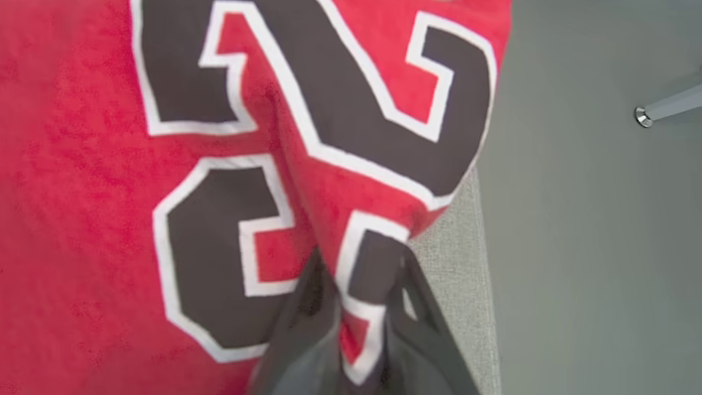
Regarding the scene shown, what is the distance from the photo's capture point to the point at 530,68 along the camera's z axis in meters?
0.949

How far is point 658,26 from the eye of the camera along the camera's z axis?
3.703 ft

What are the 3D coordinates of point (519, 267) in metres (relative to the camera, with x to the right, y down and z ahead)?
(0.271, 0.114, 0.800)

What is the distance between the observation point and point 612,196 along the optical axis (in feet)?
3.067

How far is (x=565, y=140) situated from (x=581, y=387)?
436 millimetres

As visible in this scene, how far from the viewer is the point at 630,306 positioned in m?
0.873

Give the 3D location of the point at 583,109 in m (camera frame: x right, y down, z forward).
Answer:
(0.452, -0.171, 0.972)

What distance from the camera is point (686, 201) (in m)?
1.039

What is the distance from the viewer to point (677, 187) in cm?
103.3

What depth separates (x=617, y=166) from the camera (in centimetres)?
96.4

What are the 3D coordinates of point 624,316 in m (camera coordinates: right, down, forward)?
(0.480, 0.210, 0.863)

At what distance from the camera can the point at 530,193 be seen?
855 mm

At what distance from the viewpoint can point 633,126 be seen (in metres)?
1.022
